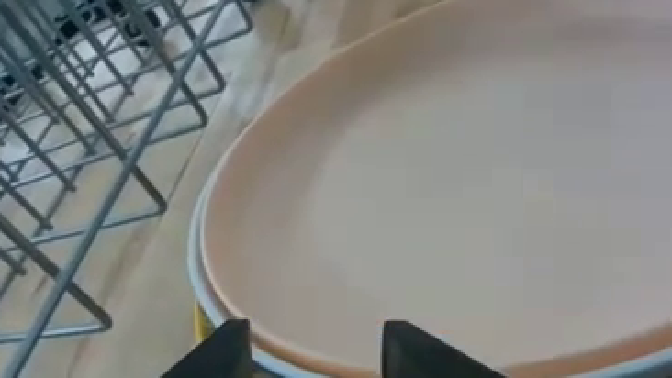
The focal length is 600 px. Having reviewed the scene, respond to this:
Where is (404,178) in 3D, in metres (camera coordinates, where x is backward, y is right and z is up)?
(-0.210, 0.023, 0.003)

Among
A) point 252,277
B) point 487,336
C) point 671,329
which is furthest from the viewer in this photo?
point 252,277

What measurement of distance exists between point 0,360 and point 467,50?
0.29m

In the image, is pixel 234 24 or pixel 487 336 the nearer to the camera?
pixel 487 336

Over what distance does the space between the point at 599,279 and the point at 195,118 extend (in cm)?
34.1

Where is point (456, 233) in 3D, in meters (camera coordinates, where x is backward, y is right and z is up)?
(-0.181, 0.035, -0.014)

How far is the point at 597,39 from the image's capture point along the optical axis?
8.86 inches

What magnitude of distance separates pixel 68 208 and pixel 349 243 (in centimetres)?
30.1

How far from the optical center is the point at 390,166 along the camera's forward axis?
21.8cm

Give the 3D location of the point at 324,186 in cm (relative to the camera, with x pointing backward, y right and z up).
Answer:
(-22.2, -0.5, 0.1)

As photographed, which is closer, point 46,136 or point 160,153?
point 160,153

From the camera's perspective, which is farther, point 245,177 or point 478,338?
point 245,177

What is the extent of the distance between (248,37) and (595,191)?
38.0 centimetres

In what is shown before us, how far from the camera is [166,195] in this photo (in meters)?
0.37

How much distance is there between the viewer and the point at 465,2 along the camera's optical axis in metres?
0.26

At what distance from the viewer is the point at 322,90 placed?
258 mm

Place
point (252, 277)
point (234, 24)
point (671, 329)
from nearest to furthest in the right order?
point (671, 329) → point (252, 277) → point (234, 24)

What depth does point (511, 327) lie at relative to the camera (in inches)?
5.53

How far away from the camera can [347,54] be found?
0.869 ft

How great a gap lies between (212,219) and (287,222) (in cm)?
2.6

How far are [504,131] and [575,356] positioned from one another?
4.22 inches

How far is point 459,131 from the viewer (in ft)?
0.72

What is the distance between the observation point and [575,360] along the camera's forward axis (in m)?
0.12
